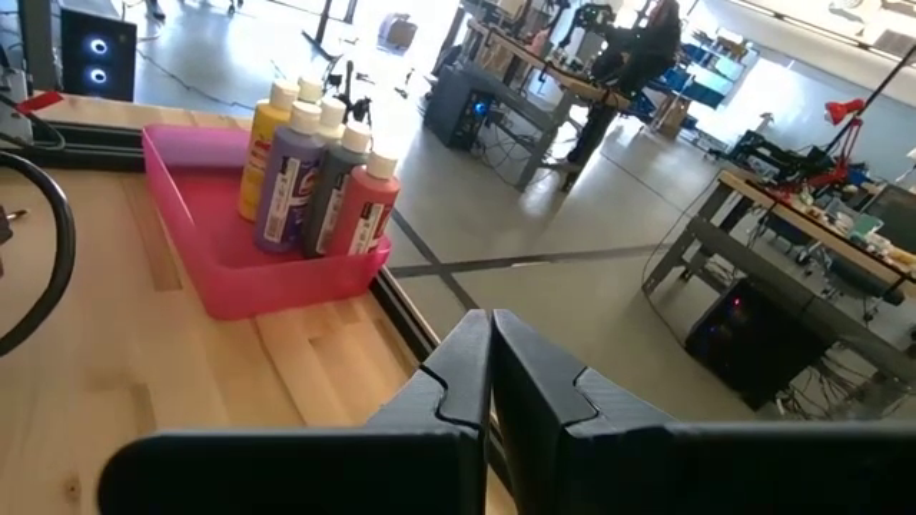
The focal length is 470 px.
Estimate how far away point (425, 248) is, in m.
2.28
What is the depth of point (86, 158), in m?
0.50
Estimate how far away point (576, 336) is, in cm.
217.1
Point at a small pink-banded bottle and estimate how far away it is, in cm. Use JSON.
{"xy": [374, 186], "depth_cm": 43.9}
